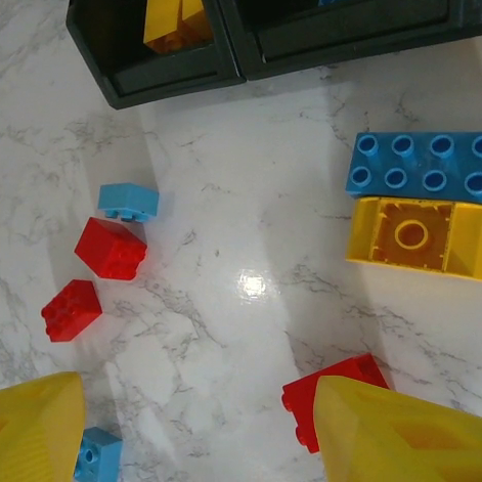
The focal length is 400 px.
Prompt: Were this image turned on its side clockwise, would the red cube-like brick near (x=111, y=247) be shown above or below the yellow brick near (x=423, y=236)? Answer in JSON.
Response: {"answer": "above"}

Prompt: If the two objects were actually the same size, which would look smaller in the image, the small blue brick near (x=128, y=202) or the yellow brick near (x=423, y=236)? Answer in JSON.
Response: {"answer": "the small blue brick"}

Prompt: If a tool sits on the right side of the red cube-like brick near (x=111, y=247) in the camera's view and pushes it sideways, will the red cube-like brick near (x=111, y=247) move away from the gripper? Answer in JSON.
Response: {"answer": "yes"}

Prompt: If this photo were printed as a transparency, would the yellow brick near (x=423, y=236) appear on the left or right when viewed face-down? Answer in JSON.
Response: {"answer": "left"}

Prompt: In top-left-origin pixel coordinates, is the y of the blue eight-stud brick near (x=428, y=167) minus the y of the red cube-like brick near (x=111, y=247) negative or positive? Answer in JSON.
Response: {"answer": "negative"}

